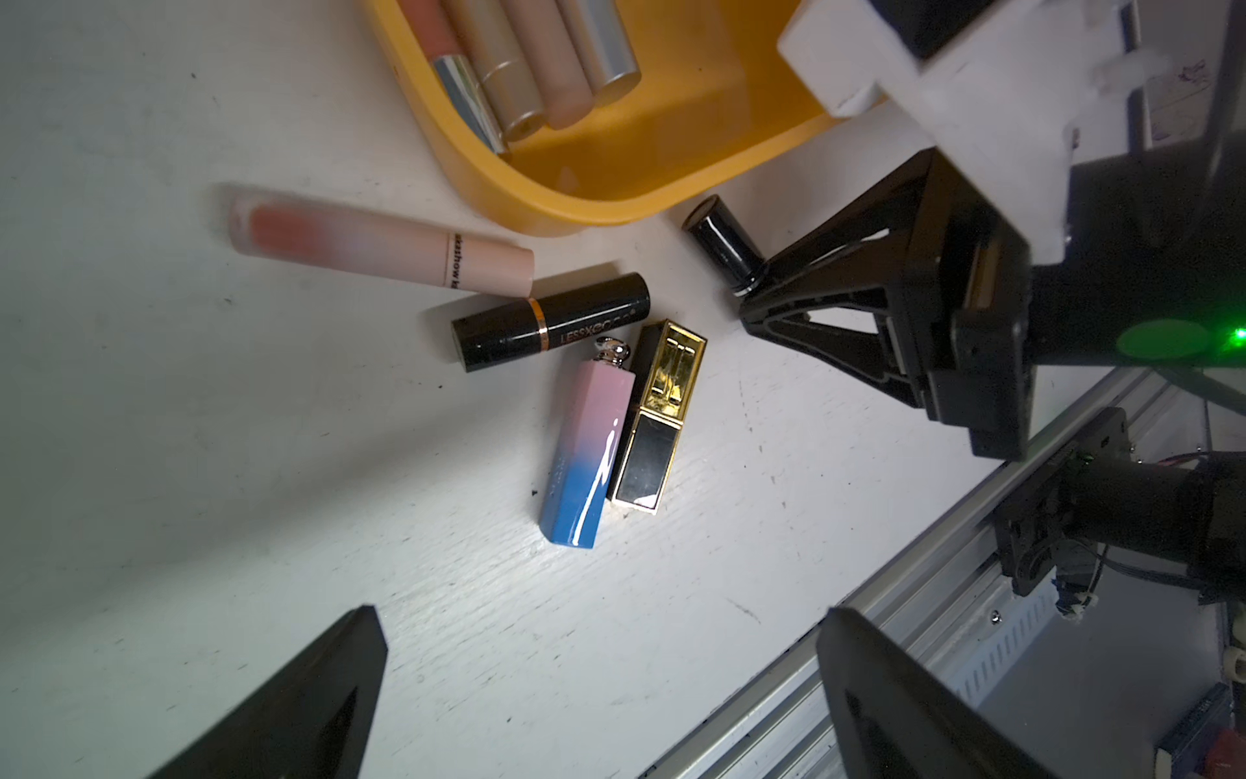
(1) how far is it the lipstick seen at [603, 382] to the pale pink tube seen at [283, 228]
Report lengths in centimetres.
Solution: 11.4 cm
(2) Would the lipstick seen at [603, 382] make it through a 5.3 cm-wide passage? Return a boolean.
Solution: True
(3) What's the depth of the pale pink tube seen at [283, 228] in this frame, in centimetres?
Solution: 13.5 cm
